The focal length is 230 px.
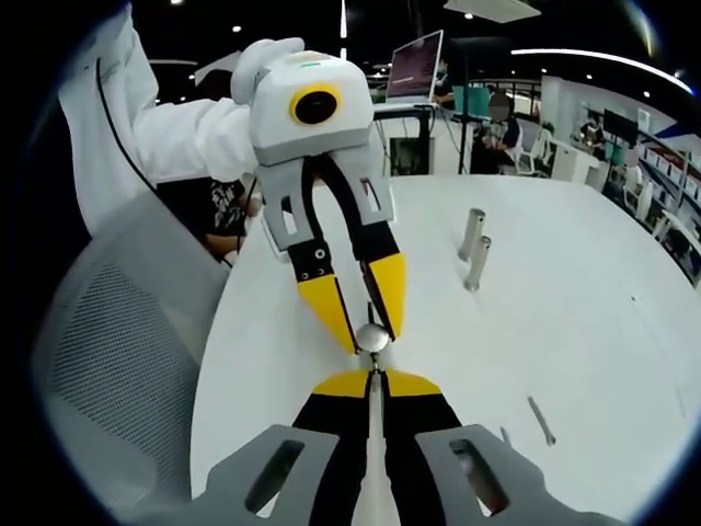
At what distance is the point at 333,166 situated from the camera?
0.471 feet

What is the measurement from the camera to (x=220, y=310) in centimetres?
23.7

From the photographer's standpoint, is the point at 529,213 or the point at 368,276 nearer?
the point at 368,276

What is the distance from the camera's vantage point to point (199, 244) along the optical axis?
258mm

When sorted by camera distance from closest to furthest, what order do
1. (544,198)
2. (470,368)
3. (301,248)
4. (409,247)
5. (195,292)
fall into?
(301,248), (470,368), (195,292), (409,247), (544,198)

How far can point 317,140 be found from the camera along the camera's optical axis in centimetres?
12.4

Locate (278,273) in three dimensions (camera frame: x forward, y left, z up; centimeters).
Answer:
(28.1, 10.9, -0.5)

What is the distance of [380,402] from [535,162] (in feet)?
11.123

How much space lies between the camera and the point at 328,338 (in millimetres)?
205

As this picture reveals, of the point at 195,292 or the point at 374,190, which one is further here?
the point at 195,292

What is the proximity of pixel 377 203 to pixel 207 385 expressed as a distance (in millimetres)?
218

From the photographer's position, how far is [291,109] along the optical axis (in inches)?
3.76

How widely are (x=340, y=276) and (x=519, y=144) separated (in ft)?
7.363

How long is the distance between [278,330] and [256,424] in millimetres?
97

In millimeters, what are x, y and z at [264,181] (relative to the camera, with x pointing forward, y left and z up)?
(133, 64, 56)

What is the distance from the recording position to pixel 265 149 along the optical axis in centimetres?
11.6

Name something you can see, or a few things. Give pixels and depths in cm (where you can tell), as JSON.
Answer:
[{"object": "mesh office chair", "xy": [108, 330]}, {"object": "upright metal pin", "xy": [372, 336], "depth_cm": 12.8}]

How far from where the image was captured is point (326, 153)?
14.2 centimetres
